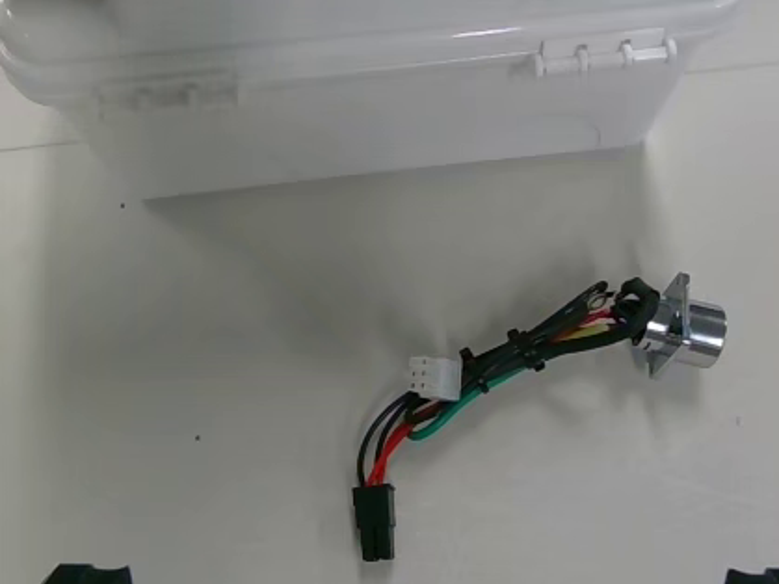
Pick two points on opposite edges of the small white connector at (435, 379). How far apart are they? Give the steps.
True size ≈ 1.5 cm
Edge pixels: (435, 358), (435, 400)
Size in the image = 400 − 358 = 42 px
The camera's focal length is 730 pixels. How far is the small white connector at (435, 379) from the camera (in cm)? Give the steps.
Distance = focal length × true size ÷ size in the image = 730 × 1.5 ÷ 42 = 26.1 cm
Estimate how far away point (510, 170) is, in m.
0.341
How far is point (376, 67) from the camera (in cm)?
24.7
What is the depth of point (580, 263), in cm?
32.2
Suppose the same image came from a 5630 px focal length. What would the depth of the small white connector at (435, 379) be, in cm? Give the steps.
Distance = focal length × true size ÷ size in the image = 5630 × 1.5 ÷ 42 = 201.1 cm
